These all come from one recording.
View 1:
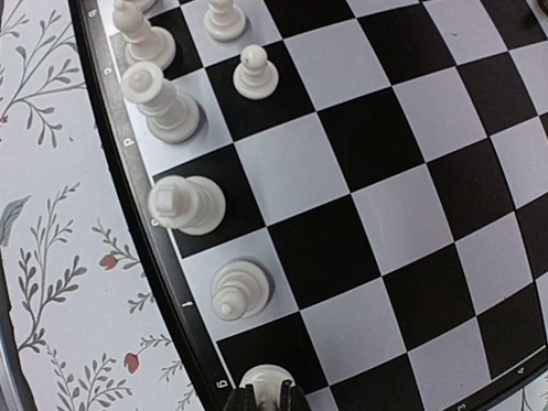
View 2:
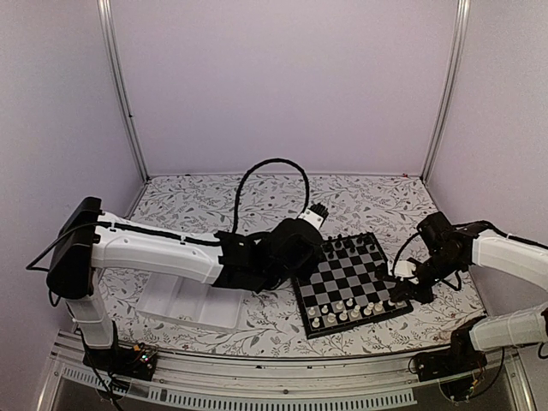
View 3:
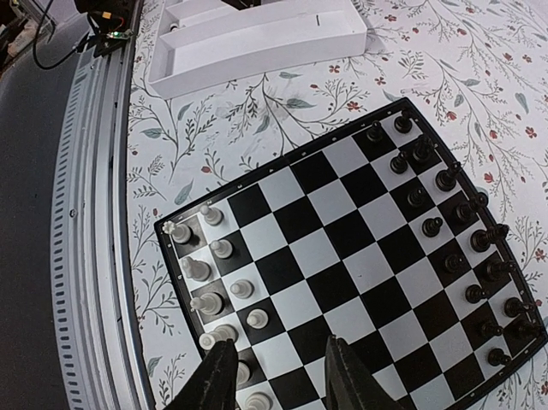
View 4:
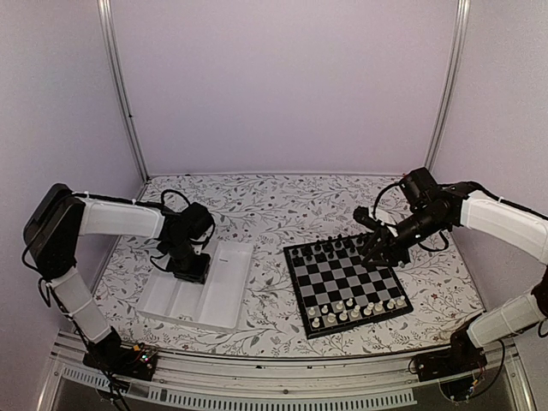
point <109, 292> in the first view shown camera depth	14.2 cm
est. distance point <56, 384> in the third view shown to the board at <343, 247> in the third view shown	37.5 cm
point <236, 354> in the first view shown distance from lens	12.6 cm
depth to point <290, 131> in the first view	13.1 cm
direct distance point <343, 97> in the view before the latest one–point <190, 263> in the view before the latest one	22.5 cm
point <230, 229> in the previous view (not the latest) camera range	25.0 cm
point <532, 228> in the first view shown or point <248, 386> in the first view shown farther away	point <532, 228> in the first view shown
